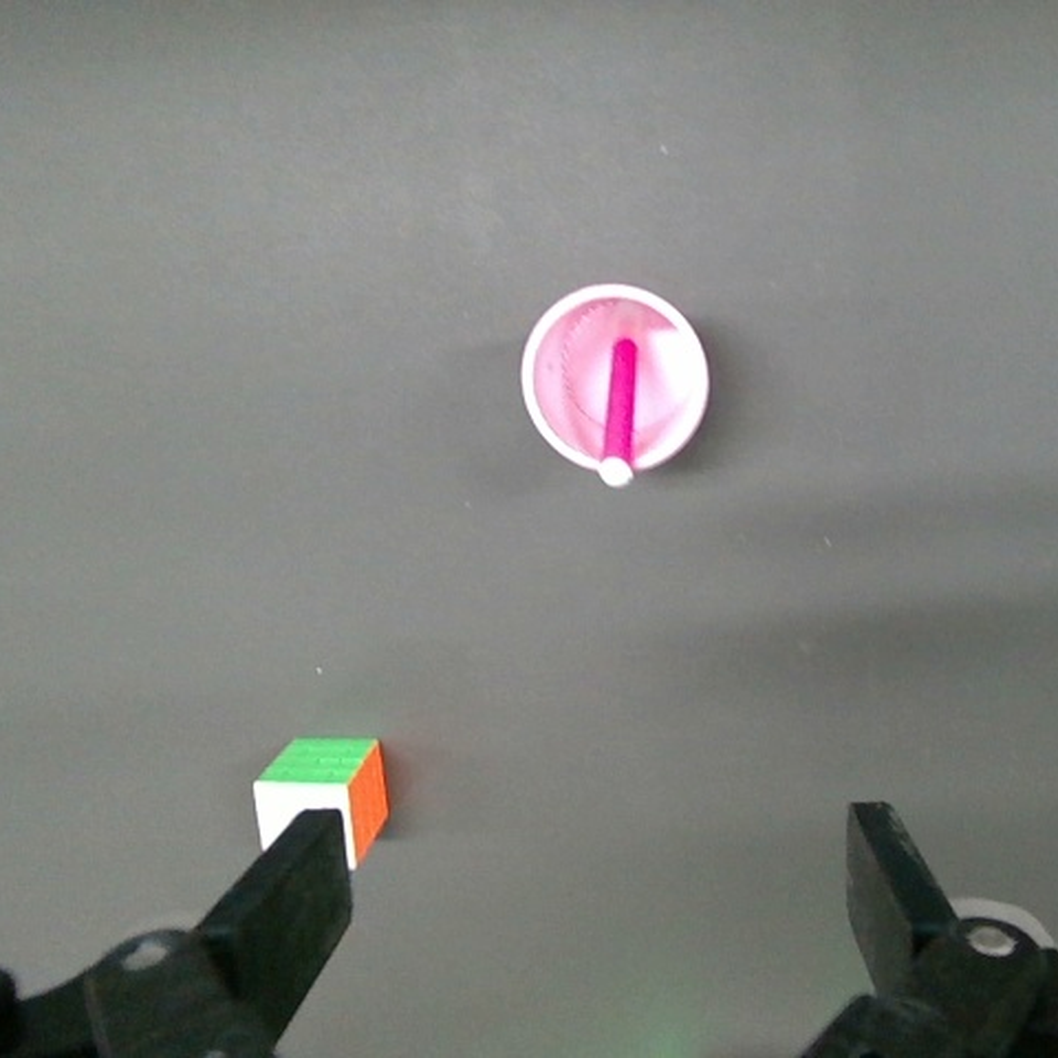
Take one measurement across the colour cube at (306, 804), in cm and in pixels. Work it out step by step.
Real size ≈ 8.7 cm
Edges: (254, 804), (389, 804)
Size in pixels = 389 - 254 = 135 px
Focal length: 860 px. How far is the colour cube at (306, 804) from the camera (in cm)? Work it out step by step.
Depth = focal length · real size / size in pixels = 860 · 8.7 / 135 = 55.4 cm
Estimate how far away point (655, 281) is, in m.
0.49
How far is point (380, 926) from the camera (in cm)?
62.6
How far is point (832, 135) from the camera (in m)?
0.47
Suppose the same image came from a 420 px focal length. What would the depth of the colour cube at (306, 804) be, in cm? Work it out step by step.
Depth = focal length · real size / size in pixels = 420 · 8.7 / 135 = 27.1 cm
